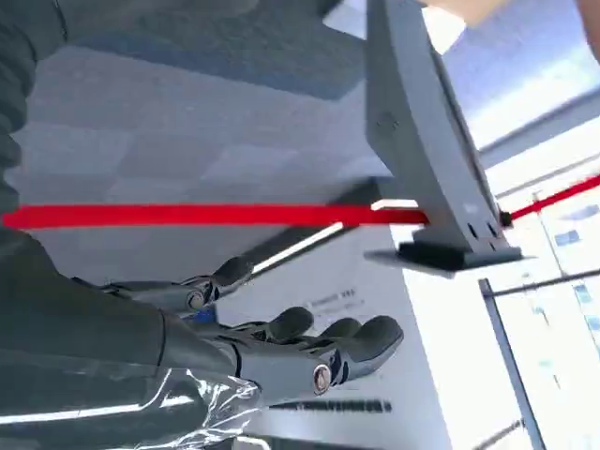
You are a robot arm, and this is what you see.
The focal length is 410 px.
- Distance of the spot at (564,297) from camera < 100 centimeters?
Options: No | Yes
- No
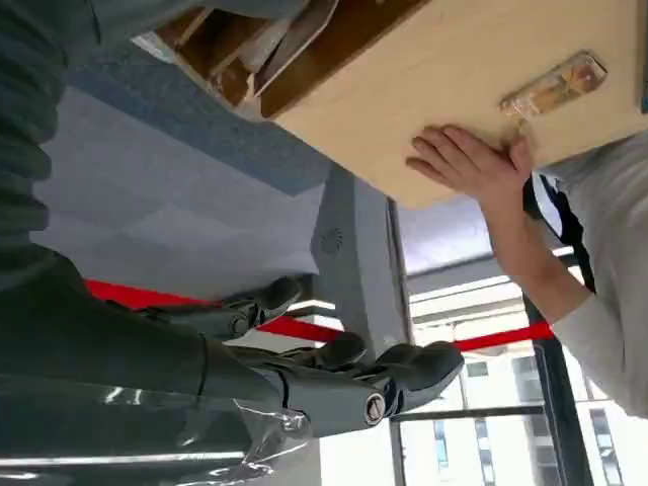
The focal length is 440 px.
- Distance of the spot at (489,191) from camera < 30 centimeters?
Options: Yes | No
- No
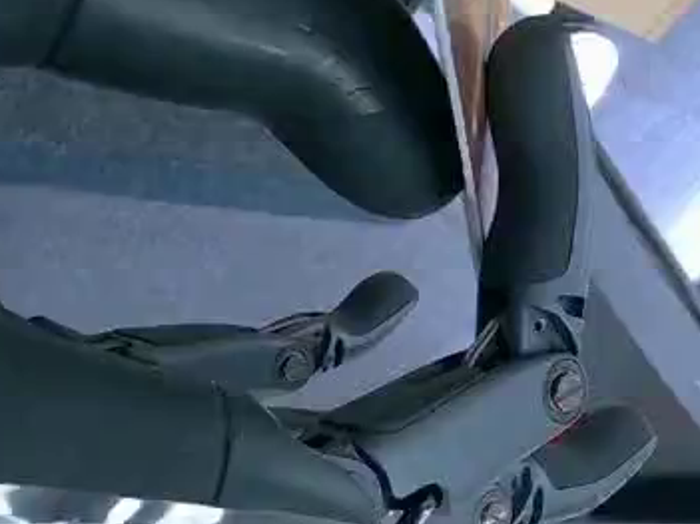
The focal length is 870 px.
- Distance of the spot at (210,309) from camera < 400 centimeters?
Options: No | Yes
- Yes
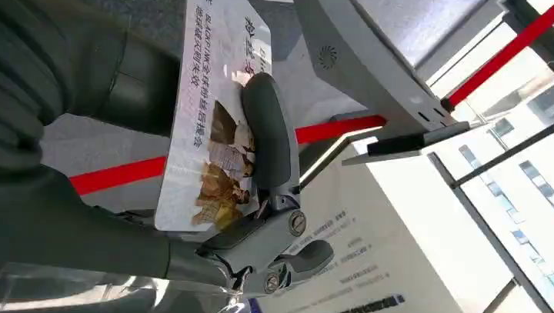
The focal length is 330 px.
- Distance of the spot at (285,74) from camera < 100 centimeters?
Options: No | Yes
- No
